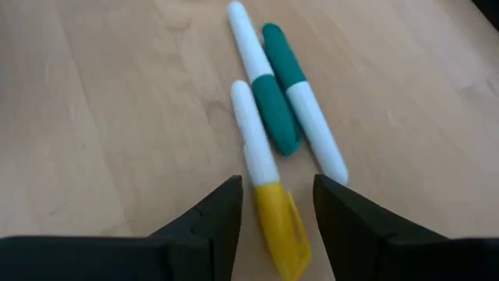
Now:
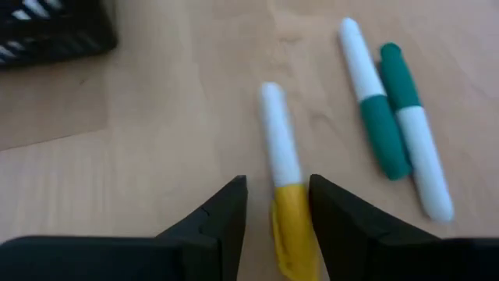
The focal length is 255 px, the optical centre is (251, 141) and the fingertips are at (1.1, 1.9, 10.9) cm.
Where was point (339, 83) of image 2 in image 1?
[233, 68]
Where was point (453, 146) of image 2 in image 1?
[340, 115]
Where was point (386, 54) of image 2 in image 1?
[267, 34]
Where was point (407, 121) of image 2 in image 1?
[296, 97]
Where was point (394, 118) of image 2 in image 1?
[285, 96]
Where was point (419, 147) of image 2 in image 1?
[309, 120]
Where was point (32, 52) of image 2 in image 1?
out of view
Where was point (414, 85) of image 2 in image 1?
[297, 61]
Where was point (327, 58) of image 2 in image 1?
[218, 44]
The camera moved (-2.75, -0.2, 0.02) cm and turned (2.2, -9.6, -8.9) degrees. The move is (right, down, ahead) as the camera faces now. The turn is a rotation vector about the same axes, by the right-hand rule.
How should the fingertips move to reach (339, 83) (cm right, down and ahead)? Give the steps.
In image 1: (233, 68)
Lens distortion: small
Corrected for the turn = (233, 68) rotated by (-2.2, 9.6, 8.9) degrees = (286, 79)
Parallax in x = 286 − 339 = -53 px
Pixels from centre = 286 − 251 = 35 px
Depth = (focal length × move right − pixels from centre × move ahead) / parallax = (255 × (-2.75) − 35 × 0.02) / (-53) = (-701.25 − 0.7) / (-53) = -701.95 / (-53) = 13.2 cm
Right of the camera = (x − centre x) × depth / focal length = (339 − 251) × 13.2 / 255 = 4.6 cm
Down from the camera = (y − centre y) × depth / focal length = (83 − 141) × 13.2 / 255 = -3.0 cm
Offset = (right, down, depth) − fingertips = (4.6, -3.0, 13.2) − (1.1, 1.9, 10.9) = (3.5, -4.9, 2.3) cm
Would closing now pinch that exact spot? no
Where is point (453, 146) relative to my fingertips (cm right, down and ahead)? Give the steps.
In image 1: (340, 115)
Lens distortion: small
Corrected for the turn = (340, 115) rotated by (-2.2, 9.6, 8.9) degrees = (393, 142)
Parallax in x = 393 − 453 = -60 px
Pixels from centre = 393 − 251 = 142 px
Depth = (focal length × move right − pixels from centre × move ahead) / parallax = (255 × (-2.75) − 142 × 0.02) / (-60) = (-701.25 − 2.84) / (-60) = -704.09 / (-60) = 11.7 cm
Right of the camera = (x − centre x) × depth / focal length = (453 − 251) × 11.7 / 255 = 9.3 cm
Down from the camera = (y − centre y) × depth / focal length = (146 − 141) × 11.7 / 255 = 0.2 cm
Offset = (right, down, depth) − fingertips = (9.3, 0.2, 11.7) − (1.1, 1.9, 10.9) = (8.2, -1.7, 0.8) cm
Would closing now pinch that exact spot? no
